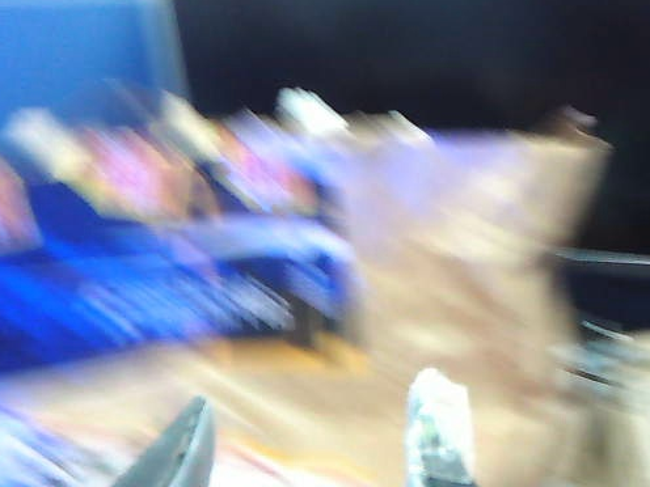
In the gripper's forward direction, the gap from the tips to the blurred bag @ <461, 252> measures 239 mm.
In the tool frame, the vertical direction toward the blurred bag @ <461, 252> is down.
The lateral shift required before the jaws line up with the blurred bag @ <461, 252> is 67 mm to the right.
